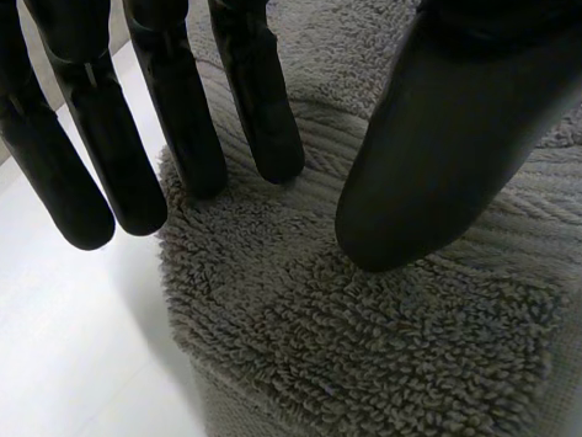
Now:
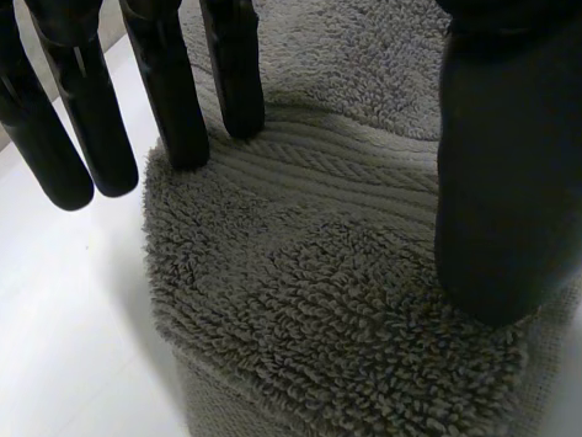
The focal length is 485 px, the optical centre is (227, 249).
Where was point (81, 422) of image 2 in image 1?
[100, 425]
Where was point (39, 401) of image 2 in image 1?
[59, 403]
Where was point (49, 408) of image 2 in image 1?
[69, 409]
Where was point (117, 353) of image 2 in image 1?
[134, 358]
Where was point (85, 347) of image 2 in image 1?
[103, 351]
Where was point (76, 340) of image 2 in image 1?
[94, 343]
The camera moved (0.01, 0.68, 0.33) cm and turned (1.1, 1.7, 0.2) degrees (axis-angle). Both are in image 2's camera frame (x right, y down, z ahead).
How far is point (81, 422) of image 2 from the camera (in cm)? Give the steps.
In image 1: (100, 425)
Lens distortion: small
Corrected for the turn = (100, 425) rotated by (-1.1, -1.7, -0.2) degrees = (84, 438)
Parallax in y = 438 − 422 = 16 px
Pixels from centre = 438 − 249 = 189 px
Depth = (focal length × move down − pixels from centre × move ahead) ÷ parallax = (485 × 0.68 − 189 × 0.33) ÷ 16 = (329.8 − 62.37) ÷ 16 = 267.43 ÷ 16 = 16.7 cm
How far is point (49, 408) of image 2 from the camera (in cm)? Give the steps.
In image 1: (69, 409)
Lens distortion: small
Corrected for the turn = (69, 409) rotated by (-1.1, -1.7, -0.2) degrees = (52, 422)
Parallax in y = 422 − 408 = 14 px
Pixels from centre = 422 − 249 = 173 px
Depth = (focal length × move down − pixels from centre × move ahead) ÷ parallax = (485 × 0.68 − 173 × 0.33) ÷ 14 = (329.8 − 57.09) ÷ 14 = 272.71 ÷ 14 = 19.5 cm
